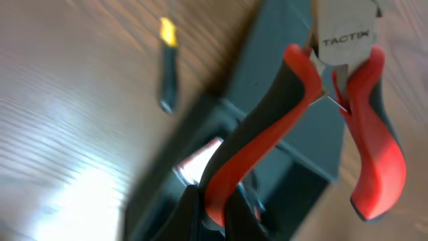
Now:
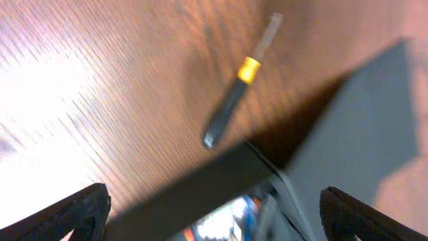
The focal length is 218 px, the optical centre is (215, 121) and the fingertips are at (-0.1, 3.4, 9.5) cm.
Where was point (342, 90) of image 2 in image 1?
[261, 12]
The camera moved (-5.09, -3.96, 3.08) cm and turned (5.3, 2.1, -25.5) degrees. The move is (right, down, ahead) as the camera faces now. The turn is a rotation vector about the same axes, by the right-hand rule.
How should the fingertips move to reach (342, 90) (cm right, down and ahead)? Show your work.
Match in image 1: (261, 12)
Lens distortion: small
Without the rotation = (261, 12) rotated by (-5.3, -2.1, 25.5) degrees = (288, 63)
Shift in x = 288 - 342 = -54 px
Pixels from centre = 288 - 215 = 73 px
Depth = (focal length * move right - pixels from centre * move ahead) / shift = (218 * (-5.09) - 73 * 3.08) / (-54) = (-1109.62 - 224.84) / (-54) = -1334.46 / (-54) = 24.7 cm
Right of the camera = (x - centre x) * depth / focal length = (342 - 215) * 24.7 / 218 = 14.4 cm
Down from the camera = (y - centre y) * depth / focal length = (90 - 121) * 24.7 / 218 = -3.5 cm
Offset = (right, down, depth) - fingertips = (14.4, -3.5, 24.7) - (-0.1, 3.4, 9.5) = (14.5, -6.9, 15.2) cm
Would closing now pinch that exact spot? no
